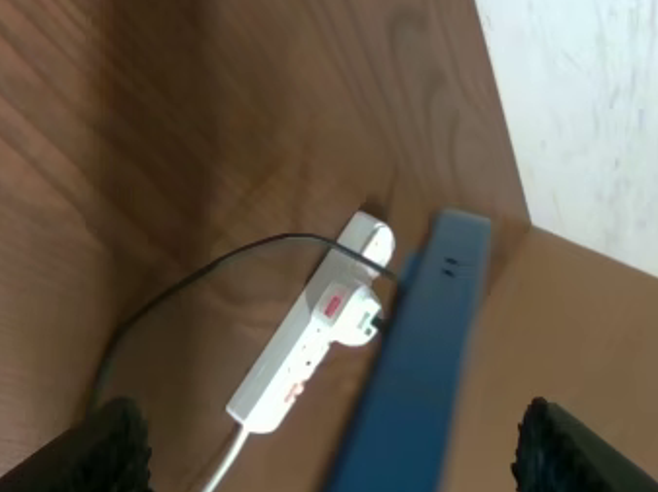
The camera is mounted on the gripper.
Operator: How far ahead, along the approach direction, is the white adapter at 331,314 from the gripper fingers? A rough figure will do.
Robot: About 0.35 meters.
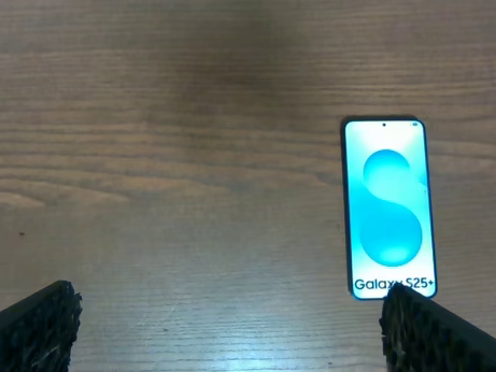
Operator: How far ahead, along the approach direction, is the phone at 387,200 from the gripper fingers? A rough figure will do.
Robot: About 0.19 meters.
